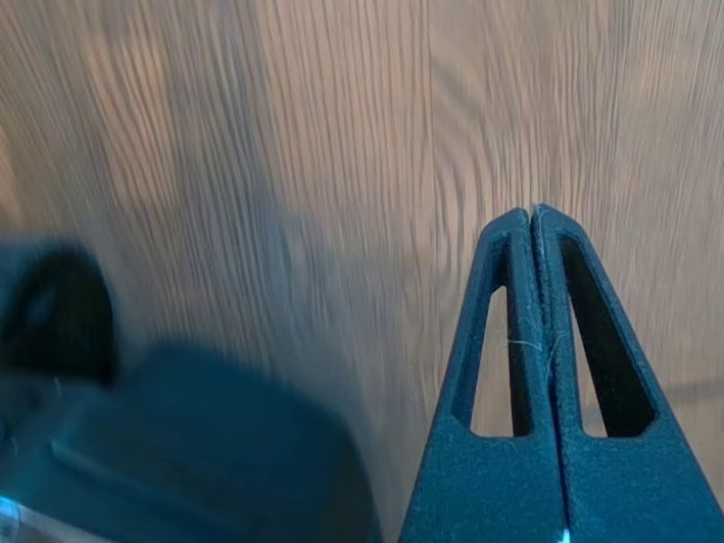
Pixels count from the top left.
Query: If I'm looking through this camera, how far away is pixel (677,219), in mm? Answer in a sentence.
Result: From the viewpoint of this photo, pixel (677,219) is 443 mm away.
Query: does pixel (661,78) sit closer to the lens than the wheel seen at (17,309) does
Result: yes
Query: Next, the distance between pixel (15,408) and the wheel seen at (17,309). I need it in mm. Answer in a sentence.
Result: The segment joining pixel (15,408) and the wheel seen at (17,309) has a length of 107 mm.
Query: Compute the depth of pixel (155,275) in camera coordinates. I need it in mm. Answer in a sentence.
Result: In camera coordinates, pixel (155,275) has a depth of 567 mm.
Query: camera distance: pixel (488,198) less than pixel (43,504)?
Result: no
Query: Between pixel (15,408) and pixel (225,450), which is nearer the lens? Answer in a sentence.
Result: Of pixel (225,450) and pixel (15,408), the lower depth value goes to pixel (15,408).
